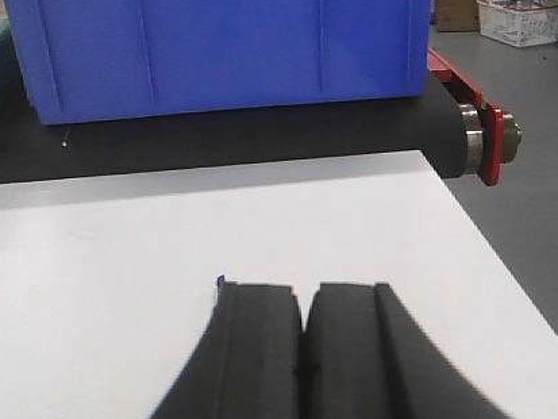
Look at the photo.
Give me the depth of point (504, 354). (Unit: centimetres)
43.2

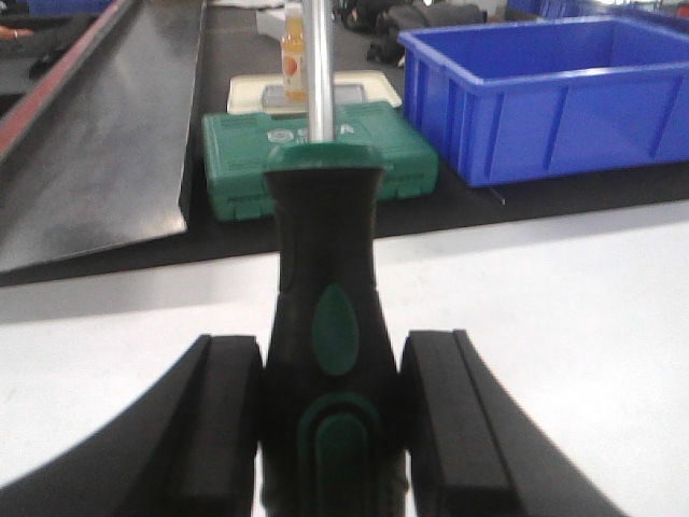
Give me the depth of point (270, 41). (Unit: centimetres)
171.9

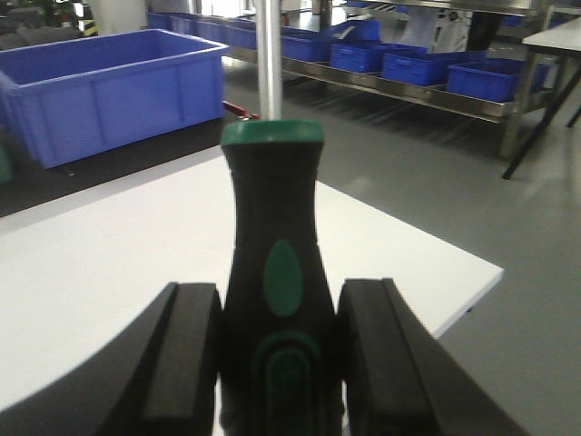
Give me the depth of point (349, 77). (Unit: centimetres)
300.8

